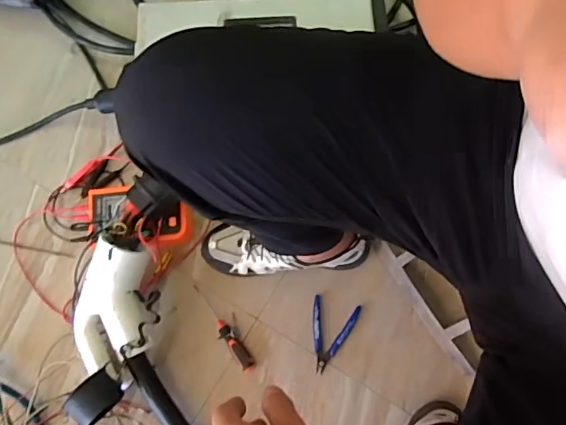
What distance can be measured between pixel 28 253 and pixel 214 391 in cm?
41.2

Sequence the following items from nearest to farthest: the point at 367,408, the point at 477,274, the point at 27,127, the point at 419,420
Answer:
the point at 477,274 → the point at 419,420 → the point at 367,408 → the point at 27,127

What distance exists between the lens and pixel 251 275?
81.7cm

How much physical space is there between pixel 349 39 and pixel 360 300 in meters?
0.508

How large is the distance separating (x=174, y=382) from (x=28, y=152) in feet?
1.674

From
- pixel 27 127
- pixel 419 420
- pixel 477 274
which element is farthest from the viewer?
pixel 27 127

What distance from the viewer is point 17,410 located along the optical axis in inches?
31.26

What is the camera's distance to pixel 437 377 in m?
0.795

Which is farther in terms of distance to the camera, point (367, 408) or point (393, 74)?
point (367, 408)

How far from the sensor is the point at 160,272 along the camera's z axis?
2.777 ft

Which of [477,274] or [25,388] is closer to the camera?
[477,274]

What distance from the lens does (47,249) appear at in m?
0.888

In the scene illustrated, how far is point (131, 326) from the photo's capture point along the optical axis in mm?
740

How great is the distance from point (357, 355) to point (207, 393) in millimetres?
253

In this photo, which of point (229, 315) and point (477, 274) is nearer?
point (477, 274)

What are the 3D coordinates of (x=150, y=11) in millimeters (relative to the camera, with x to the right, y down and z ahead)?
(-220, -338, 814)

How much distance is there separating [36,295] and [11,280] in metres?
0.058

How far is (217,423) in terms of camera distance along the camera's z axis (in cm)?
36.4

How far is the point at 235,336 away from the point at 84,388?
0.232m

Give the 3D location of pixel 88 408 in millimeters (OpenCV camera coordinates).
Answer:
(-276, 280, 718)

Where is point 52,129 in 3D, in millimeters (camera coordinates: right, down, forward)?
(-433, -157, 939)

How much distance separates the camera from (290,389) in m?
0.781

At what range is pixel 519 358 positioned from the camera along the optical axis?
1.280 ft
